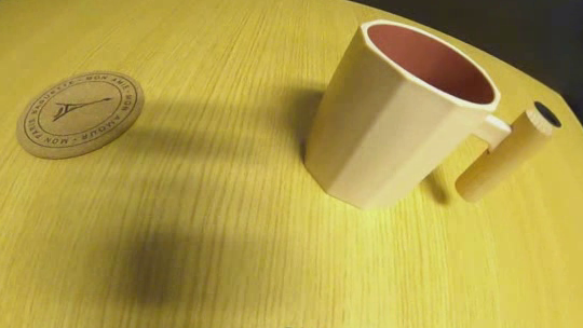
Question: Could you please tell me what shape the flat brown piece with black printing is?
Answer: Round

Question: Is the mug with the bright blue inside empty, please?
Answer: Its inside is reddish-brown, not blue.

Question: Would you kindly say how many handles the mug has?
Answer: One

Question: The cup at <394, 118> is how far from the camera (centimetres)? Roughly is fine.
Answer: About 15 centimetres

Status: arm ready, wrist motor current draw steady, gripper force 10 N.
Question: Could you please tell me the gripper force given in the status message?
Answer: 10 N

